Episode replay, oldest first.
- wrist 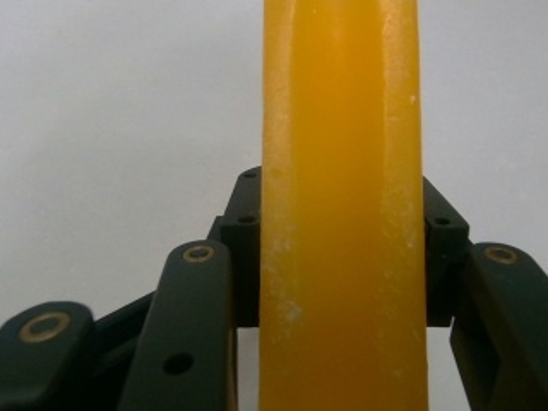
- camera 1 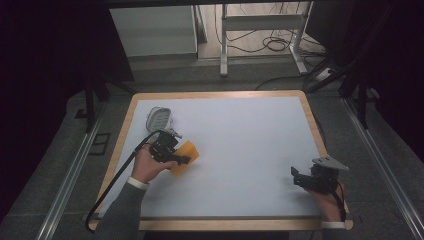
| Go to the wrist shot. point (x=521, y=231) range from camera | 7.2 in |
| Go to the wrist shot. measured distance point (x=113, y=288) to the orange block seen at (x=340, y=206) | 4.9 in |
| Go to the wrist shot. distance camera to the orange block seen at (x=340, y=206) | 2.8 in |
